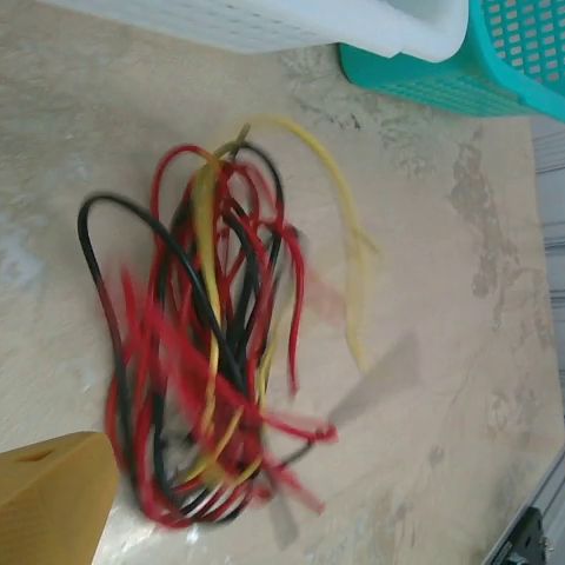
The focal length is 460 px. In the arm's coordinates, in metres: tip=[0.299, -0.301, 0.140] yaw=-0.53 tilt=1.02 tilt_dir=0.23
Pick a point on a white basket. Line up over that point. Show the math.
White basket: pixel (425, 30)
Going straight down, the gripper lands at: (91, 403)
Offset right in the image ≈ 0.060 m
Offset up in the image ≈ 0.137 m
Image right, in the arm's axes = (cos(yaw), sin(yaw)) = (cos(-0.53), sin(-0.53)) = (0.863, -0.506)
Image up, in the arm's axes = (-sin(yaw), cos(yaw)) = (0.506, 0.863)
Move = offset right × image right + offset up × image up = 0.060 × (0.863, -0.506) + 0.137 × (0.506, 0.863) = (0.121, 0.088) m
Target = tip + move = (0.299, -0.301) + (0.121, 0.088) = (0.420, -0.213) m
Length of the move = √(0.121² + 0.088²) = 0.150 m
Lined up to begin with (within 0.02 m)? 0.150 ≥ 0.02, so no
